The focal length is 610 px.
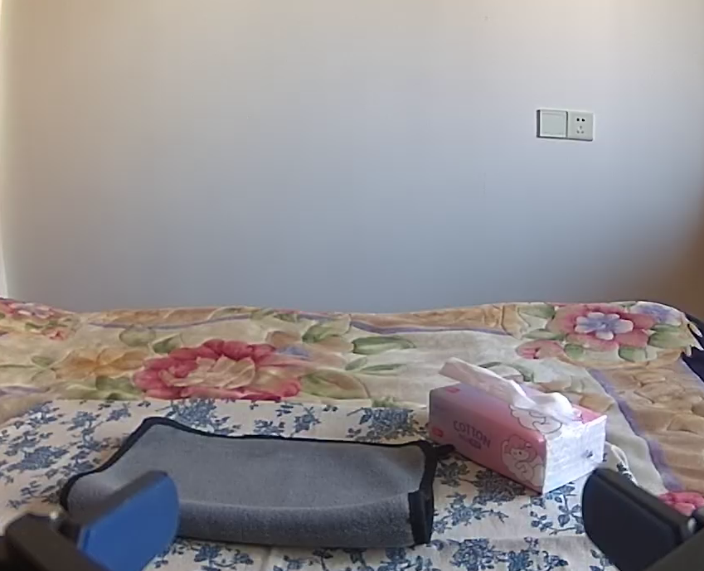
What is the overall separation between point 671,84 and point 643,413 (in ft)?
4.588

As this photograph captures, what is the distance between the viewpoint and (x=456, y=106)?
1.766m

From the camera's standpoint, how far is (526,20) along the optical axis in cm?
168.6

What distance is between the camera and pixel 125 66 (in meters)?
1.849

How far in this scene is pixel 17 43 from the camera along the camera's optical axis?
6.140 ft

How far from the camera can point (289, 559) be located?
41.1cm

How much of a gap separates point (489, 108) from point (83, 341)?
51.44 inches

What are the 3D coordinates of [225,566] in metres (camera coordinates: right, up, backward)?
(-0.093, -0.199, -0.401)

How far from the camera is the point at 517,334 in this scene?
102.6cm

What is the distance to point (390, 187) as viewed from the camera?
6.025 ft

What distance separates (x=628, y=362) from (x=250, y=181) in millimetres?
1320

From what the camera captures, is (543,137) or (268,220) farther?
(268,220)

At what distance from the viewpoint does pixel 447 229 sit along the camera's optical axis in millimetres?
1840

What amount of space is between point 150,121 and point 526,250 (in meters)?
1.263

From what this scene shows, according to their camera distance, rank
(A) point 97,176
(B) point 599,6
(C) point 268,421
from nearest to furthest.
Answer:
(C) point 268,421 → (B) point 599,6 → (A) point 97,176

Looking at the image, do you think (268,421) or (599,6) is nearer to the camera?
(268,421)

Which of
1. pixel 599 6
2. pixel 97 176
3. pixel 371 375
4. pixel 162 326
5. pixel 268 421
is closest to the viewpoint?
pixel 268 421

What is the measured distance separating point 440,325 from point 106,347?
584mm

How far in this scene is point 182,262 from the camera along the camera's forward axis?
1959 mm

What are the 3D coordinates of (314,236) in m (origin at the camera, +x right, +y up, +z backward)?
(-0.115, 0.151, -1.893)

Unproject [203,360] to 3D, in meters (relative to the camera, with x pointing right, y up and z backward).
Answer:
(-0.235, -0.116, -0.949)

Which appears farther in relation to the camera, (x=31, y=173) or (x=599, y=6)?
(x=31, y=173)

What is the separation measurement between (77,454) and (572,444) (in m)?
0.486
